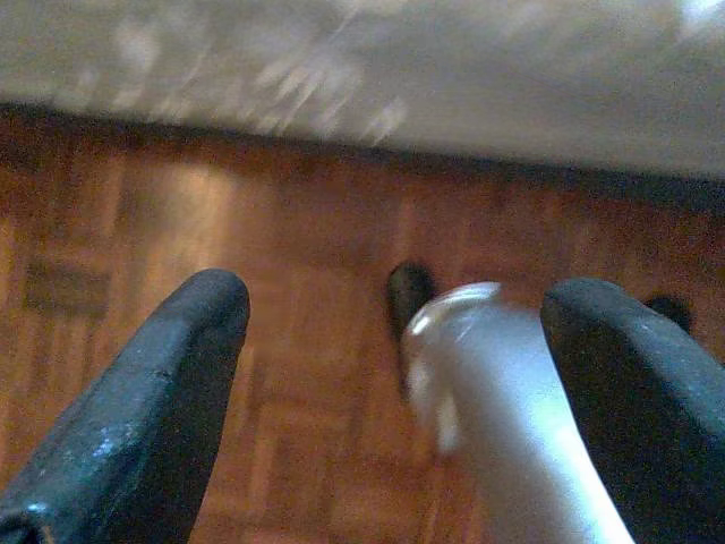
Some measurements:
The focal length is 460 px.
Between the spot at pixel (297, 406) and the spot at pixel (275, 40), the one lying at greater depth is the spot at pixel (297, 406).
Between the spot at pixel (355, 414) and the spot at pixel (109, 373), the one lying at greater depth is the spot at pixel (355, 414).
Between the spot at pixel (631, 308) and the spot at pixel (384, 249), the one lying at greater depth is the spot at pixel (384, 249).
